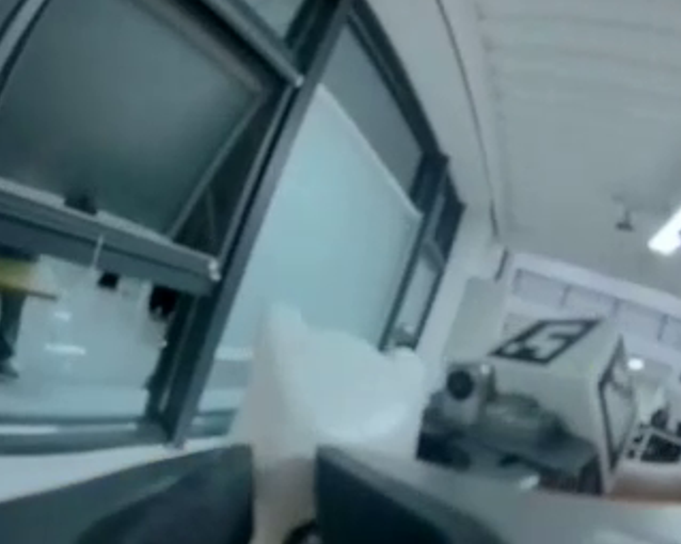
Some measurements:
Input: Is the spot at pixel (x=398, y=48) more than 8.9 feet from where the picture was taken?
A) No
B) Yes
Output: A) No
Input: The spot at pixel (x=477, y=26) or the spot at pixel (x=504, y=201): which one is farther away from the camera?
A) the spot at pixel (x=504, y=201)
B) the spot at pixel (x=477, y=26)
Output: A) the spot at pixel (x=504, y=201)
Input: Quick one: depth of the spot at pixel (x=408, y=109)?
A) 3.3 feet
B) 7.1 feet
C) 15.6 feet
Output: B) 7.1 feet
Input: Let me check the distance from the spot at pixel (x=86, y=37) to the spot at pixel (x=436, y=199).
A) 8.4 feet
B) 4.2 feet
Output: A) 8.4 feet
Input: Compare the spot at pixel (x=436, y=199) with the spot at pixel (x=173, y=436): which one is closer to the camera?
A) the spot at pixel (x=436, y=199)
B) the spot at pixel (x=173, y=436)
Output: B) the spot at pixel (x=173, y=436)
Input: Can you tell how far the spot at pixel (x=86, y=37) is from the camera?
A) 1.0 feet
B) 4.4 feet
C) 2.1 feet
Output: C) 2.1 feet
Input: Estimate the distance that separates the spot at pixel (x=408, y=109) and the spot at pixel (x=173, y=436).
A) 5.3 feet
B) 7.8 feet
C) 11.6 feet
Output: B) 7.8 feet
